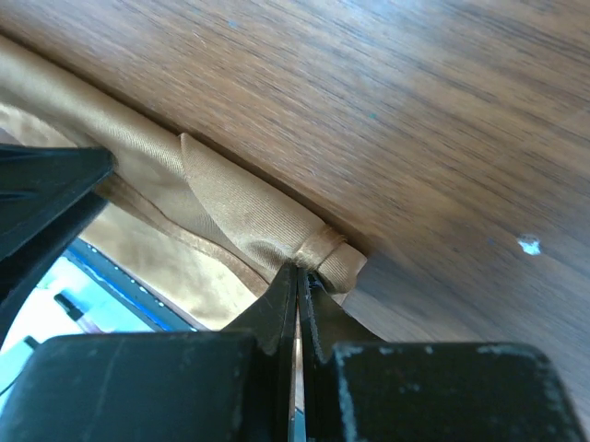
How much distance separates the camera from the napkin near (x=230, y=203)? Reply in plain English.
0.135 m from the camera.
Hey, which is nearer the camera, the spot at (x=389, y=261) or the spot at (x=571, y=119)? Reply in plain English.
the spot at (x=571, y=119)
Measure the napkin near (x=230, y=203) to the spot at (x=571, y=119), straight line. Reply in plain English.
That's roughly 0.103 m.
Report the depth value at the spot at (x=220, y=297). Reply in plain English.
Around 0.215 m.
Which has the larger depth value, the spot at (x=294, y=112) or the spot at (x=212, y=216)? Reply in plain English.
The spot at (x=212, y=216) is further away.
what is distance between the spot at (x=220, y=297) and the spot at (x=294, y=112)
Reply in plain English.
About 0.141 m apart.
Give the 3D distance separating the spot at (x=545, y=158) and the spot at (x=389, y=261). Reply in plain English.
approx 0.059 m
